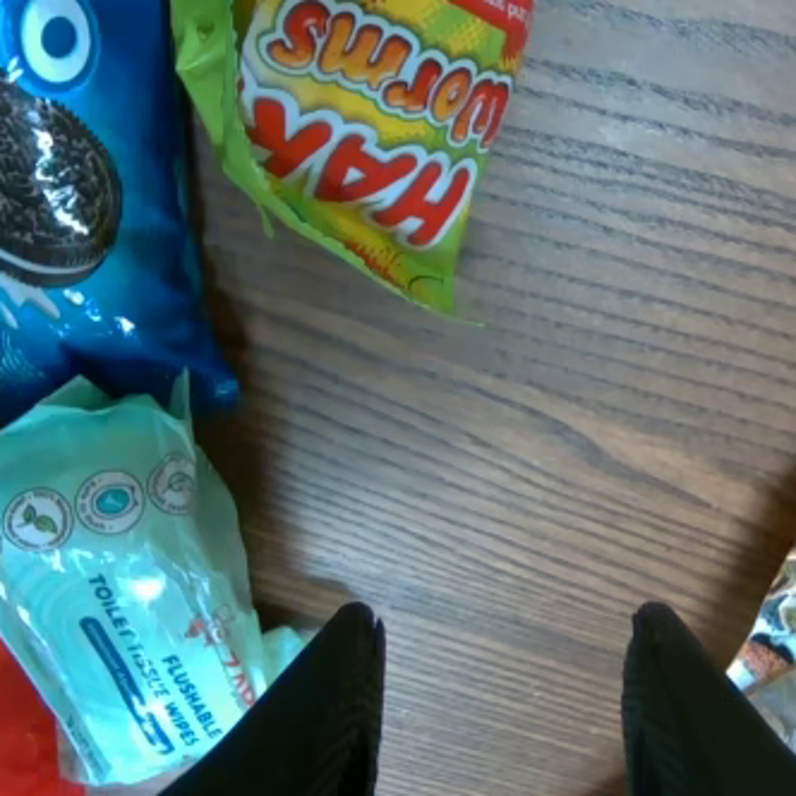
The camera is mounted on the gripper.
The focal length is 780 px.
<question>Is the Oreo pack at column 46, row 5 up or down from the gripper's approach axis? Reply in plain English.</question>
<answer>In the gripper frame, the vertical direction toward the Oreo pack at column 46, row 5 is up.</answer>
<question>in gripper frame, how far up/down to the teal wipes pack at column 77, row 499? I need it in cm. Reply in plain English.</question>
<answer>In the end effector's frame, the vertical correction needed to align with the teal wipes pack at column 77, row 499 is 2.8 centimeters down.</answer>
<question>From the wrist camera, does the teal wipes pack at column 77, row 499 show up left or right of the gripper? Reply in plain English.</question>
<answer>Measured against the claw, the teal wipes pack at column 77, row 499 lies left.</answer>
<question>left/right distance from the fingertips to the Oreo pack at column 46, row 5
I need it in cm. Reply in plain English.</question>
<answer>The side offset from the fingertips to the Oreo pack at column 46, row 5 works out to 8.6 centimeters to the left.</answer>
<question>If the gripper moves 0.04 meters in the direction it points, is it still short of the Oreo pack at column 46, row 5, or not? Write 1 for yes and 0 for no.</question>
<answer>1</answer>
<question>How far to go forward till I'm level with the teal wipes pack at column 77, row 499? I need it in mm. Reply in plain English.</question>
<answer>The approach-axis offset between the TCP and the teal wipes pack at column 77, row 499 is 70 millimeters.</answer>
